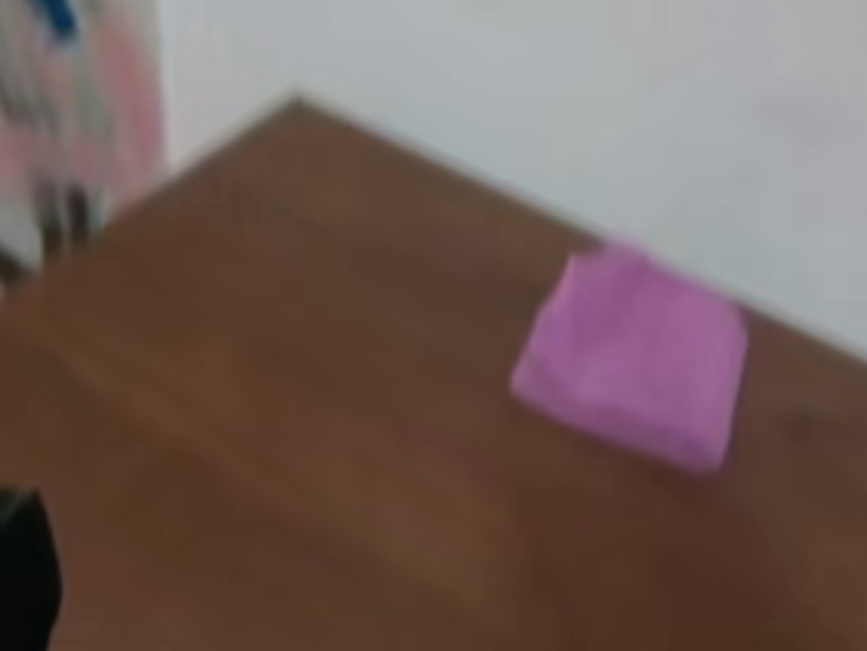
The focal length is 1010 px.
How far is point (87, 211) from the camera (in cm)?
112.2
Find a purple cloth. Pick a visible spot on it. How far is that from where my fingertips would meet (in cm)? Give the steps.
Where the fingertips would meet: at (498, 544), depth ≈ 9.5 cm
Purple cloth: at (634, 356), depth ≈ 71.6 cm
Forward = object depth - fingertip depth = 71.6 - 9.5 = 62.1 cm
Right of the fingertips ≈ 9.0 cm
Down from the fingertips ≈ 8.5 cm
Total distance = sqrt(forward^2 + right^2 + down^2) = sqrt(62.1^2 + 9.0^2 + 8.5^2) = 63.3 cm
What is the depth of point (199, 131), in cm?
112.0
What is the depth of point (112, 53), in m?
1.044
